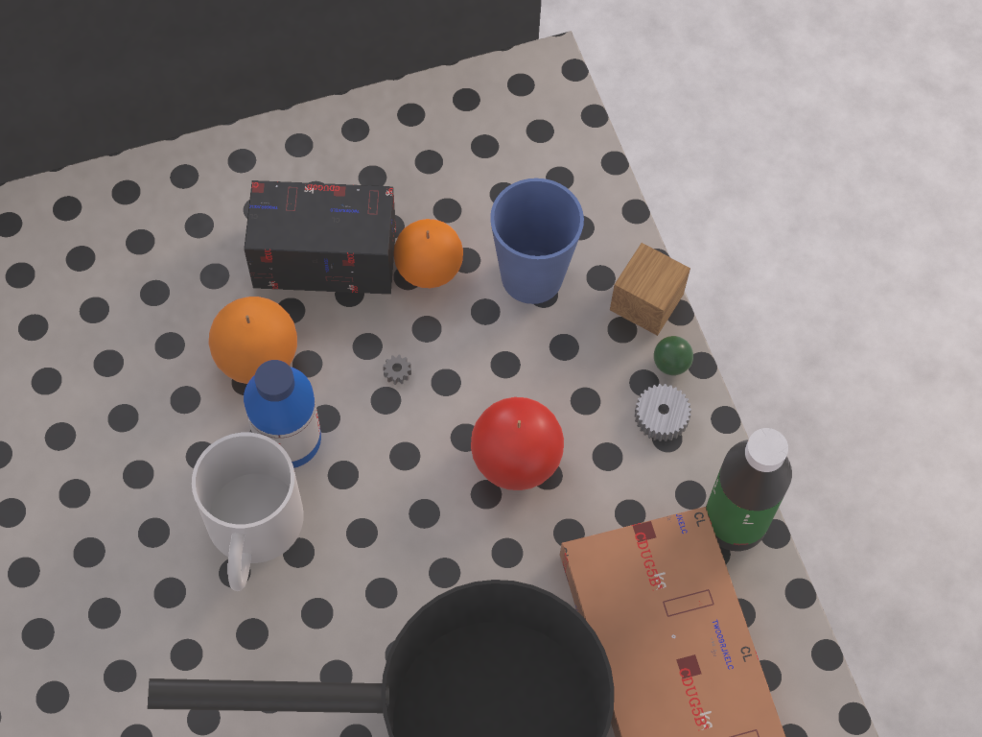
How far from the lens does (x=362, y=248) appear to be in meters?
1.396

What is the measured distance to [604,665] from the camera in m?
1.229

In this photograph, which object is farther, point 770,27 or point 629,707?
point 770,27

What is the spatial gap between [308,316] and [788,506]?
1.023 m

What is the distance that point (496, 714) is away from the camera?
129.9 cm

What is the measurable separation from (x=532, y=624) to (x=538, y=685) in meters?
0.048

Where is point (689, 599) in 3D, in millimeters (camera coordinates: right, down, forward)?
(156, 182, 1314)

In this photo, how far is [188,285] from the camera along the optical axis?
1458 mm

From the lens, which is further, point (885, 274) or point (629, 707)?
point (885, 274)

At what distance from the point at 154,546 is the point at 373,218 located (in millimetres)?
327

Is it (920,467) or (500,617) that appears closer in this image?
(500,617)

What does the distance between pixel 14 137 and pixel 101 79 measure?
0.363 ft

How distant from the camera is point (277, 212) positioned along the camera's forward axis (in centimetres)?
140.9

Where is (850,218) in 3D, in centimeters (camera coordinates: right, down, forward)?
(53.1, -22.2, 246.3)

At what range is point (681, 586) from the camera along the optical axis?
1318mm

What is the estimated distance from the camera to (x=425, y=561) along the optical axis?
1355 millimetres

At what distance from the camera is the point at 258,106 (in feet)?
5.582
